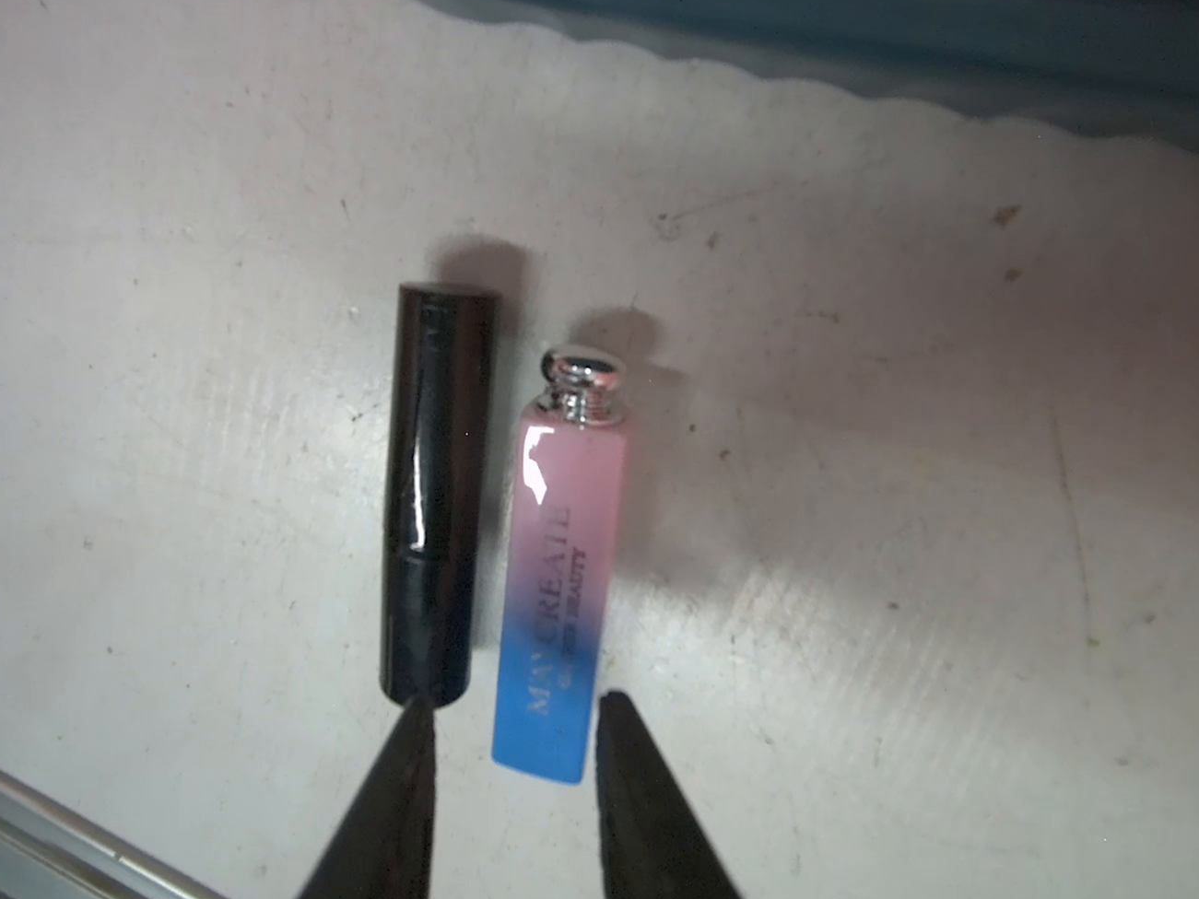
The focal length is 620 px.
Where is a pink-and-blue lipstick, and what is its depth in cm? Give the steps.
Pixel: (559, 581)
Endpoints: (533, 775), (584, 353)
Span in pixels = √((584 - 533)² + (775 - 353)²) = 425 px
Real span ≈ 8.1 cm
Depth = focal length · real span / span in pixels = 620 · 8.1 / 425 = 11.8 cm
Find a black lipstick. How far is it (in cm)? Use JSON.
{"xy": [438, 488], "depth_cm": 12.2}
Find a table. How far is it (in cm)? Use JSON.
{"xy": [52, 258], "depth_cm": 15.5}
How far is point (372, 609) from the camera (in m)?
0.151
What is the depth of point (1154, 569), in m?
0.111
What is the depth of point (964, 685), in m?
0.123
